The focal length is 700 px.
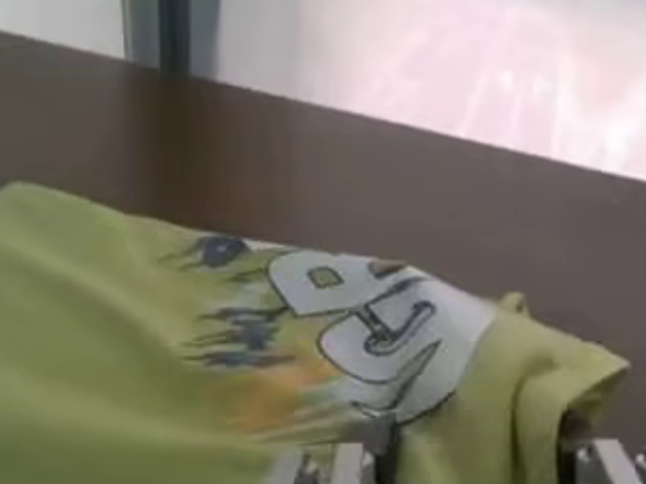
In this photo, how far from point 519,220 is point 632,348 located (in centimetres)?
13.0

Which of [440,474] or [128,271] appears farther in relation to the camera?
[128,271]

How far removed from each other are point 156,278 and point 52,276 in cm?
4.4

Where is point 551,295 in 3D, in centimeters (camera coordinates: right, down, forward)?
(12.4, 2.9, 37.0)

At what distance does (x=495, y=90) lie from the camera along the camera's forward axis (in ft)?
2.289

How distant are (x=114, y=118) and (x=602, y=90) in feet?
1.439

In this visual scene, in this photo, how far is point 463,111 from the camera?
28.26 inches

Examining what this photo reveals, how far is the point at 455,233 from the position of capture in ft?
1.385

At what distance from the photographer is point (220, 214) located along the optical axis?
43.0 centimetres

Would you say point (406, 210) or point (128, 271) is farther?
point (406, 210)

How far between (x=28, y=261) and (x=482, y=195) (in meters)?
0.273

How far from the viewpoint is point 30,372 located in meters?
0.303

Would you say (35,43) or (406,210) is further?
(35,43)

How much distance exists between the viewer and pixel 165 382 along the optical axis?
0.293 meters

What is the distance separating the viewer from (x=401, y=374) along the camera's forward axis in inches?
10.76

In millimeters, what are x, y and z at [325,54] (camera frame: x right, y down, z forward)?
(5, -194, 746)

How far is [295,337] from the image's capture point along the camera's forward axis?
0.300 metres

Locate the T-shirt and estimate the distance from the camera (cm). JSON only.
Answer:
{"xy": [26, 397], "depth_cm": 29.1}
